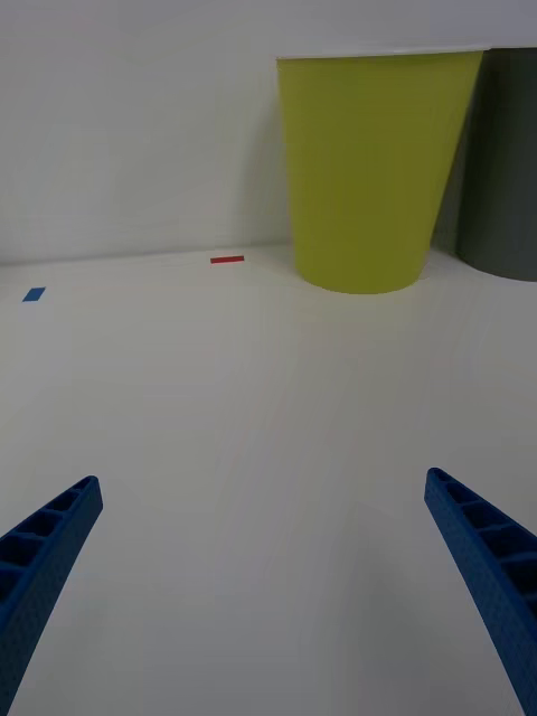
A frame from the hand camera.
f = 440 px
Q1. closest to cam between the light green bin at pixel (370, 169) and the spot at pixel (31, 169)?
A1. the light green bin at pixel (370, 169)

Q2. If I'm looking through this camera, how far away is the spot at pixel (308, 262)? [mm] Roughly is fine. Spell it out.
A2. five hundred twenty-two millimetres

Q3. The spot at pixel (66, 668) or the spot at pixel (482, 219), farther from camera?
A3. the spot at pixel (482, 219)

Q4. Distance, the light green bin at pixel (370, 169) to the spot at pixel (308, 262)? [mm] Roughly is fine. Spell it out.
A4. one hundred thirty-four millimetres

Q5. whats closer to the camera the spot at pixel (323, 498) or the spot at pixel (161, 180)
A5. the spot at pixel (323, 498)

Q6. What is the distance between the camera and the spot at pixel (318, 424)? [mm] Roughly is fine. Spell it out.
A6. three hundred thirty millimetres

